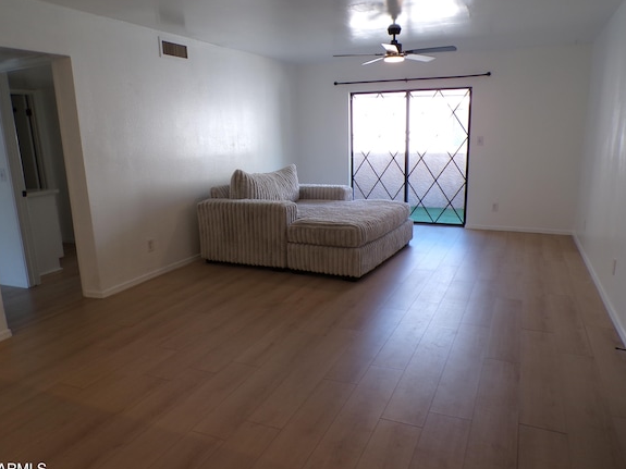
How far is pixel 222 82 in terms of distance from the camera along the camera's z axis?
16.7 ft

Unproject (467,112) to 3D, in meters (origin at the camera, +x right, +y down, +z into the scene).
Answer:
(2.09, -1.65, 6.11)

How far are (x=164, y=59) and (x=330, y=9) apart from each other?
5.61 ft

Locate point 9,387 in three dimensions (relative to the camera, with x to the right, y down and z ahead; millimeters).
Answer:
(-1635, 826, 2405)

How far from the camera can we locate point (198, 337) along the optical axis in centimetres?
298

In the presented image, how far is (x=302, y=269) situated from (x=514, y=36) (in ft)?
11.2

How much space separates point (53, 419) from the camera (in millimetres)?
2122

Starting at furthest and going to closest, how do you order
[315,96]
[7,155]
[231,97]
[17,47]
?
1. [315,96]
2. [231,97]
3. [7,155]
4. [17,47]

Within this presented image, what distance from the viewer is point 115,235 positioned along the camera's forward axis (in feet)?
12.8

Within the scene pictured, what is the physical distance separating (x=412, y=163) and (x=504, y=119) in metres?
1.42

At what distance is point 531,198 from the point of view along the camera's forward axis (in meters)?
5.83

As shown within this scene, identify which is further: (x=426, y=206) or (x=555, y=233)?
(x=426, y=206)

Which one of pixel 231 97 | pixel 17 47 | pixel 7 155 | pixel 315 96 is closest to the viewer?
pixel 17 47

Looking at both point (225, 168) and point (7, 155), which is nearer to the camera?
point (7, 155)

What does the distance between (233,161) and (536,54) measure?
391 cm

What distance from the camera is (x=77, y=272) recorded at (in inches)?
182

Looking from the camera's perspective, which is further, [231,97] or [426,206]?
[426,206]

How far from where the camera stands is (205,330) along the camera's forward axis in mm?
3096

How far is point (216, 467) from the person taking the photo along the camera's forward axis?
1.79m

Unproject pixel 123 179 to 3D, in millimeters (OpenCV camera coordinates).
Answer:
(-1670, -490, 3939)

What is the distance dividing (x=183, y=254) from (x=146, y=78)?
1763mm

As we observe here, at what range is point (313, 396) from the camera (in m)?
2.28

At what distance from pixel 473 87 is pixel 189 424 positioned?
5.43 m
